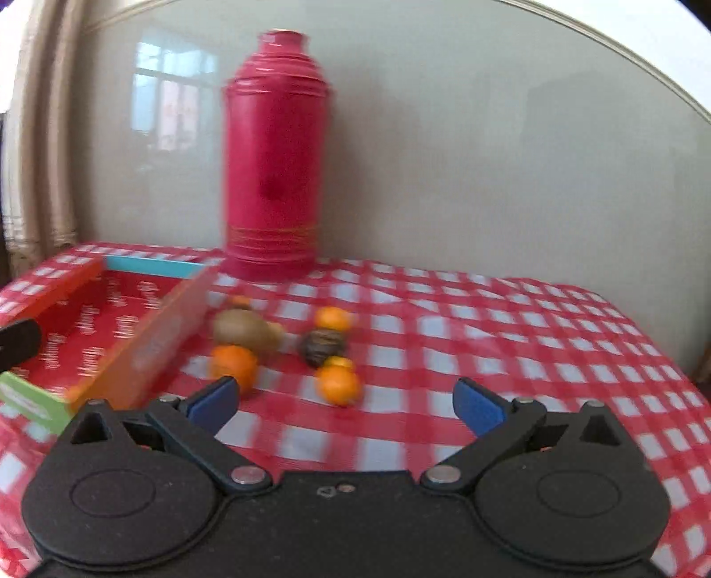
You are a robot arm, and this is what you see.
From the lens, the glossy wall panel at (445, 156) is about 19.8 inches away.
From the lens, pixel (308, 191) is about 17.1 inches away.
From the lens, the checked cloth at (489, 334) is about 14.6 inches away.
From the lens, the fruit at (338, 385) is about 9.9 inches away.
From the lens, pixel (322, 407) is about 10.2 inches away.
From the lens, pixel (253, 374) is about 9.8 inches away.
